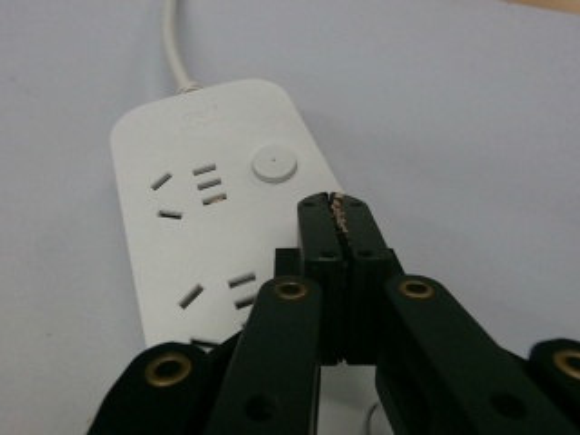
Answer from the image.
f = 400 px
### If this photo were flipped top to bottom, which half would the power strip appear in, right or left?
left

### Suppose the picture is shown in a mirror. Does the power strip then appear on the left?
no

